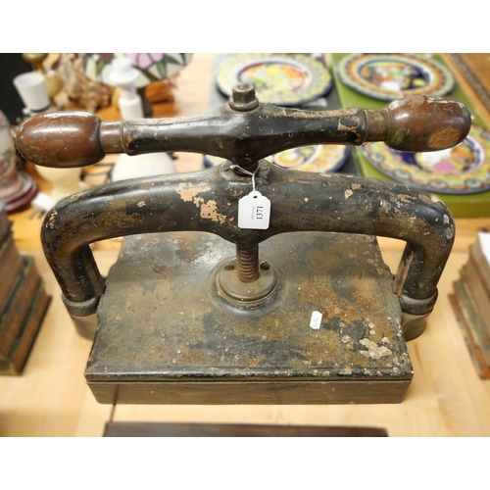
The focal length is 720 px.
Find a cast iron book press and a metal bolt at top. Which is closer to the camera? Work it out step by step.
Cast iron book press: at (248, 254), depth: about 72.0 cm
Metal bolt at top: at (243, 98), depth: about 61.1 cm
Compare the depths: 61.1 < 72.0
Answer: metal bolt at top
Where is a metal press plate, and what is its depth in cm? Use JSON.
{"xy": [250, 341], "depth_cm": 71.6}
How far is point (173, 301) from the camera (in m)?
0.749
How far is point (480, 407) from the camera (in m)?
0.846
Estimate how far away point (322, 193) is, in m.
0.656
